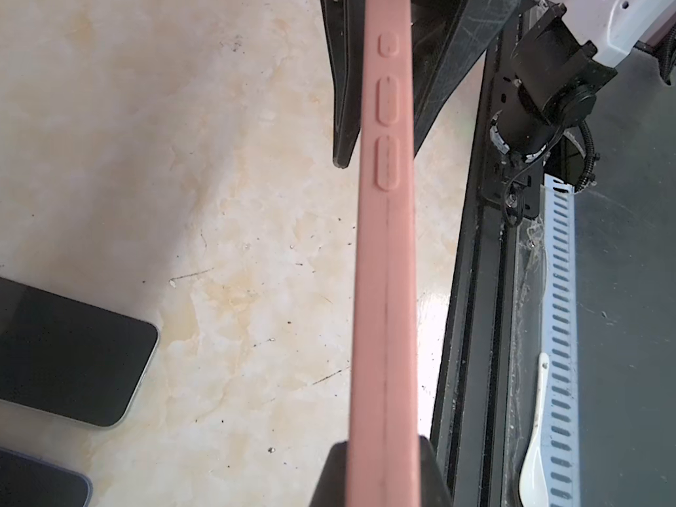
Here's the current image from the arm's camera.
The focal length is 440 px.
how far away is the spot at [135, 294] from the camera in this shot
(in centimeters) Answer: about 36.3 centimeters
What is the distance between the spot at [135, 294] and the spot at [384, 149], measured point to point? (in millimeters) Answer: about 329 millimeters
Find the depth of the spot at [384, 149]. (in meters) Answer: about 0.082 meters
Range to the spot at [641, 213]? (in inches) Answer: about 19.8 inches
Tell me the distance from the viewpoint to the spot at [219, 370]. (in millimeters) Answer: about 352 millimeters
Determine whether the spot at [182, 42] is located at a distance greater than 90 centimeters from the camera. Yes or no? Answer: no
